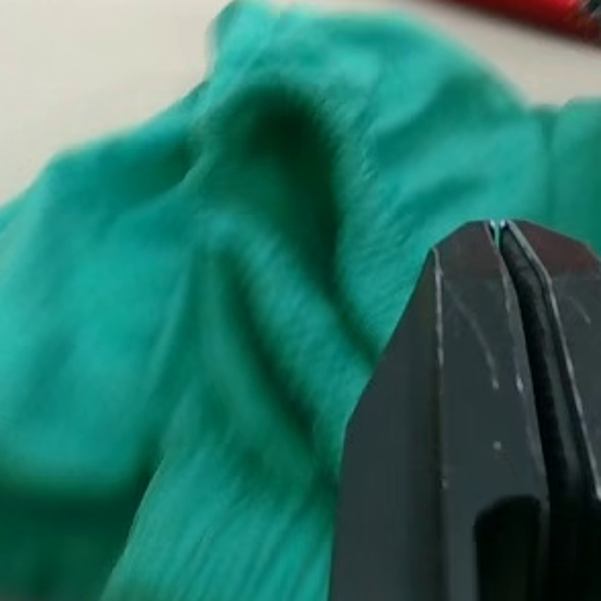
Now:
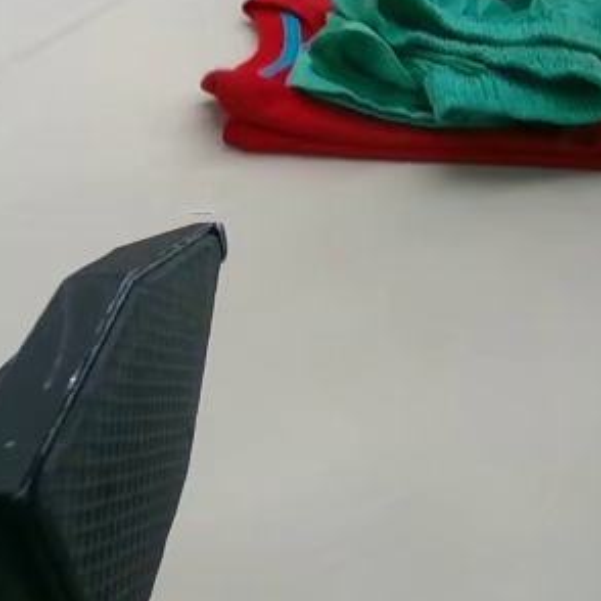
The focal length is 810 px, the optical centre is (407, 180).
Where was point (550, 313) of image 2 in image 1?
out of view
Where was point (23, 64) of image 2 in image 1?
out of view
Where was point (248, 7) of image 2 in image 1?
out of view
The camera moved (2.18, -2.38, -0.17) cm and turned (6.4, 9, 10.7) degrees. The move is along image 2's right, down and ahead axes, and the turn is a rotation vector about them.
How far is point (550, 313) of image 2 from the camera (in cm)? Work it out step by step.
In image 1: out of view, so can't triangulate
Depth by eye: about 29.7 cm
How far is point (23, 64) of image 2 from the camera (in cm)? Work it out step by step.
In image 1: out of view, so can't triangulate
Depth by eye: about 45.0 cm
